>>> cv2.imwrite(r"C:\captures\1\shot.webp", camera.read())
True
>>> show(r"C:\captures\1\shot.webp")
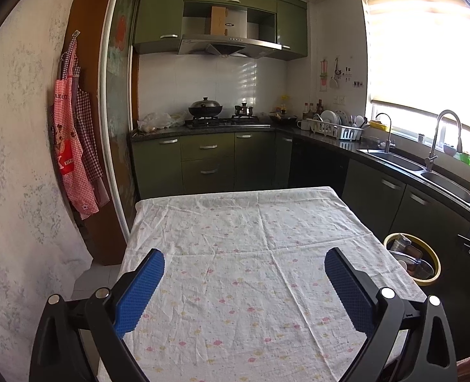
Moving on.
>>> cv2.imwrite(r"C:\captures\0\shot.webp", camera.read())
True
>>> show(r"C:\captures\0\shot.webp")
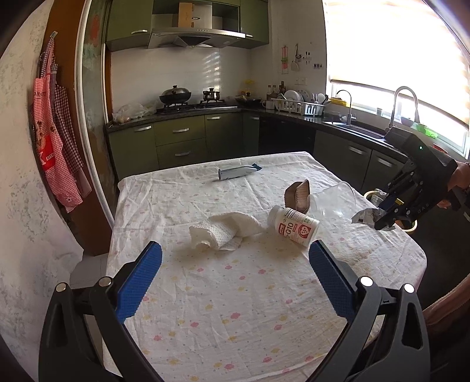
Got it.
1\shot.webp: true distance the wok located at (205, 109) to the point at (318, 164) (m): 1.0
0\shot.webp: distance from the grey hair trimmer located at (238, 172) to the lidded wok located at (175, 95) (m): 1.4
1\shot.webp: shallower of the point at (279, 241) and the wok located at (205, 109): point at (279, 241)
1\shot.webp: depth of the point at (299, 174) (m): 1.5
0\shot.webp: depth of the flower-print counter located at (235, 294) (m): 0.2
